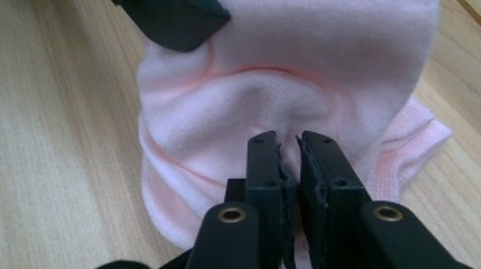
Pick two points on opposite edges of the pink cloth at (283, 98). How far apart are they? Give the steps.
Actual size ≈ 7.2 cm
Endpoints: (140, 116), (416, 83)
Size in pixels = √((416 − 140)² + (116 − 83)²) = 278 px
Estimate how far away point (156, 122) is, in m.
0.090
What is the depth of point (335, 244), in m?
0.068
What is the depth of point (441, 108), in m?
0.136
